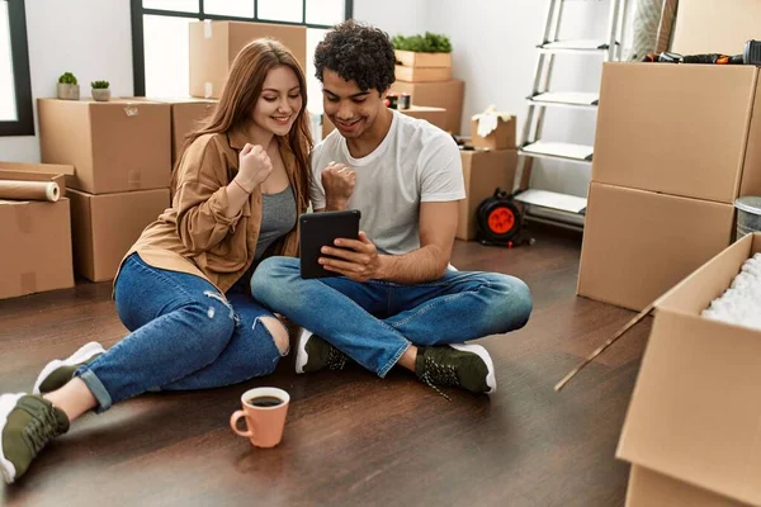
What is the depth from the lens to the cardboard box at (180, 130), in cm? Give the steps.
Opposite edges: (146, 100), (213, 100)
True size parallel to the image plane ≈ 26.0 cm
Apparent size = 213 - 146 = 67 px
Focal length ≈ 710 px
Depth = focal length × true size / apparent size = 710 × 26.0 / 67 = 275.5 cm
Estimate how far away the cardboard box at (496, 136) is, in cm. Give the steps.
Opposite edges: (471, 132), (516, 132)
True size parallel to the image plane ≈ 23.2 cm
Apparent size = 516 - 471 = 45 px
Depth = focal length × true size / apparent size = 710 × 23.2 / 45 = 366.0 cm
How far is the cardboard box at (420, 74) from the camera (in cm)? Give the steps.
Opposite edges: (395, 73), (452, 76)
True size parallel to the image plane ≈ 31.8 cm
Apparent size = √((452 - 395)² + (76 - 73)²) = 57 px
Depth = focal length × true size / apparent size = 710 × 31.8 / 57 = 396.1 cm
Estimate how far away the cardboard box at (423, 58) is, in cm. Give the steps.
Opposite edges: (395, 58), (452, 60)
True size parallel to the image plane ≈ 31.4 cm
Apparent size = √((452 - 395)² + (60 - 58)²) = 57 px
Depth = focal length × true size / apparent size = 710 × 31.4 / 57 = 391.1 cm
